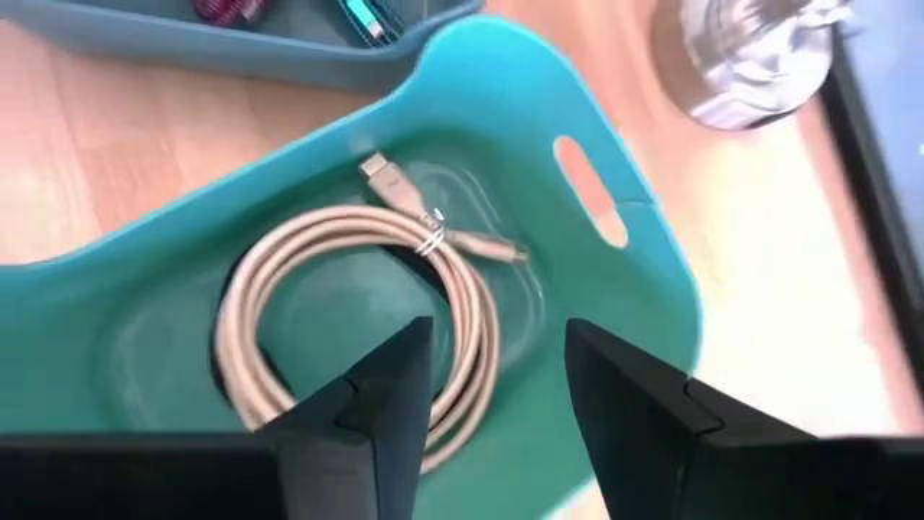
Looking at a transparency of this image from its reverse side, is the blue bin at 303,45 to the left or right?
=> right
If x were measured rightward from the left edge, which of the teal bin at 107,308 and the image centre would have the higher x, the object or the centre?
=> the centre
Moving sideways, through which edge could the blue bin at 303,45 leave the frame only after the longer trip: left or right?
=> right
